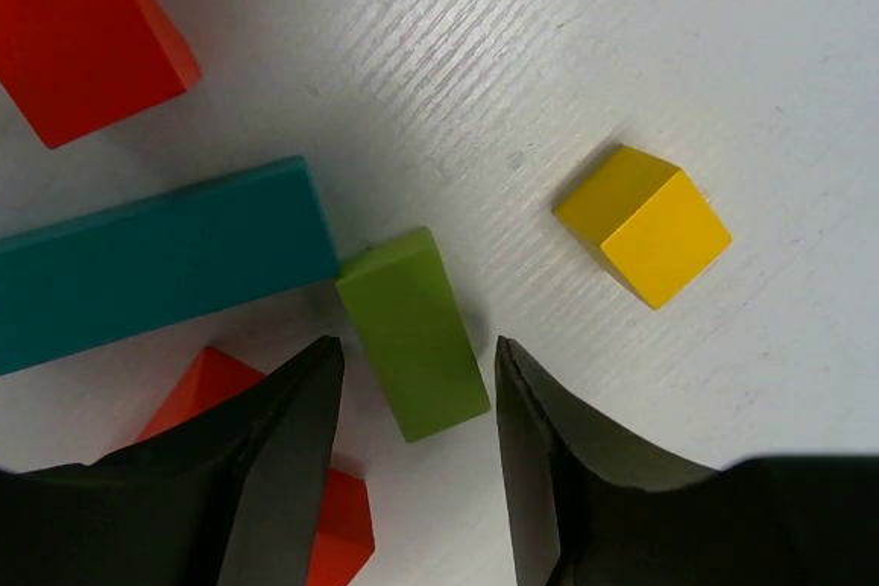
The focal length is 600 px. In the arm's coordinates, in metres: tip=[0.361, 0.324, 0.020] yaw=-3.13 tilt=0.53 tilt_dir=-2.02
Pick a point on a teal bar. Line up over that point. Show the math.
Teal bar: pixel (52, 292)
Spot straight below the gripper: (417, 351)
Gap right in the picture: about -0.075 m
Gap up in the picture: about 0.026 m
Picture right, in the arm's axes = (cos(yaw), sin(yaw)) = (cos(-3.13), sin(-3.13)) = (-1.000, -0.012)
Picture up, in the arm's axes = (-sin(yaw), cos(yaw)) = (0.012, -1.000)
Move = gap right * picture right + gap up * picture up = -0.075 * (-1.000, -0.012) + 0.026 * (0.012, -1.000) = (0.075, -0.025) m
New position = tip + move = (0.361, 0.324) + (0.075, -0.025) = (0.436, 0.299) m
Length of the move = sqrt(0.075^2 + (-0.025)^2) = 0.079 m
Lined up before moving (within 0.02 m)? 0.079 >= 0.02, so no
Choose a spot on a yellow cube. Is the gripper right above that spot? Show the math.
Yellow cube: pixel (639, 214)
Spot straight below the gripper: (417, 351)
Gap right in the picture: about 0.045 m
Gap up in the picture: about 0.037 m
Picture right, in the arm's axes = (cos(yaw), sin(yaw)) = (cos(-3.13), sin(-3.13)) = (-1.000, -0.012)
Picture up, in the arm's axes = (-sin(yaw), cos(yaw)) = (0.012, -1.000)
Move = gap right * picture right + gap up * picture up = 0.045 * (-1.000, -0.012) + 0.037 * (0.012, -1.000) = (-0.045, -0.038) m
New position = tip + move = (0.361, 0.324) + (-0.045, -0.038) = (0.316, 0.286) m
Length of the move = sqrt((-0.045)^2 + (-0.038)^2) = 0.059 m
Lined up (within 0.02 m)? 0.059 >= 0.02, so no
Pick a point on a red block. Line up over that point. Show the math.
Red block: pixel (55, 6)
Spot straight below the gripper: (417, 351)
Gap right in the picture: about -0.059 m
Gap up in the picture: about 0.078 m
Picture right, in the arm's axes = (cos(yaw), sin(yaw)) = (cos(-3.13), sin(-3.13)) = (-1.000, -0.012)
Picture up, in the arm's axes = (-sin(yaw), cos(yaw)) = (0.012, -1.000)
Move = gap right * picture right + gap up * picture up = -0.059 * (-1.000, -0.012) + 0.078 * (0.012, -1.000) = (0.060, -0.077) m
New position = tip + move = (0.361, 0.324) + (0.060, -0.077) = (0.421, 0.247) m
Length of the move = sqrt(0.060^2 + (-0.077)^2) = 0.098 m
Lined up before moving (within 0.02 m)? 0.098 >= 0.02, so no
